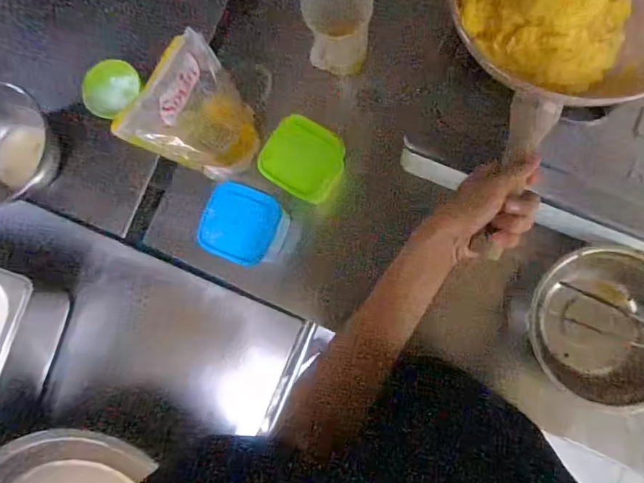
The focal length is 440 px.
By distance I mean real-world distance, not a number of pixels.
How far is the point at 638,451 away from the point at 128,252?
33.56 inches

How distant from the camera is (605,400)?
609 mm

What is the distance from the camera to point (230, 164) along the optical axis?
687 mm

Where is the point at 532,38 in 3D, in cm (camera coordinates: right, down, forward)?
(24.9, -23.9, 49.5)

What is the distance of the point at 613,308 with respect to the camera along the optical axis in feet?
2.005

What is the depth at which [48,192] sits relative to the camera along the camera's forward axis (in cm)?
71.6

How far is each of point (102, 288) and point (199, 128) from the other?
380 millimetres

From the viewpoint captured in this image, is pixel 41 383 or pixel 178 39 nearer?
pixel 178 39

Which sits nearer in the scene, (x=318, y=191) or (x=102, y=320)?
(x=318, y=191)

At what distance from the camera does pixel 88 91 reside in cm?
69.9

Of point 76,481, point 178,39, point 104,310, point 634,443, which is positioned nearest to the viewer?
point 178,39

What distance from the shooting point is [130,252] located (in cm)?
81.7

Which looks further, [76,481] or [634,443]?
[76,481]

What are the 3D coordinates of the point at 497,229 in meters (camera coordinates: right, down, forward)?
(0.174, -0.013, 0.425)

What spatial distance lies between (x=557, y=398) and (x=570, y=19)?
50.8 centimetres

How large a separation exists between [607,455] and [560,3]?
1.939ft

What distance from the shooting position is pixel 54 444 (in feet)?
2.268

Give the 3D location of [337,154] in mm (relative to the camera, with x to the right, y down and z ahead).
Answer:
(25, -129, 645)

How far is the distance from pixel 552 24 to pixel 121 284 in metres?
0.774

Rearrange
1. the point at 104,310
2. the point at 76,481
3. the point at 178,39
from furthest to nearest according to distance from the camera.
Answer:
1. the point at 104,310
2. the point at 76,481
3. the point at 178,39

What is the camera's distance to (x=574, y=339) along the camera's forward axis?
0.622 meters

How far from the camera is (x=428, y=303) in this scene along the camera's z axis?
1.517ft

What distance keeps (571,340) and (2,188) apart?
90.9 cm
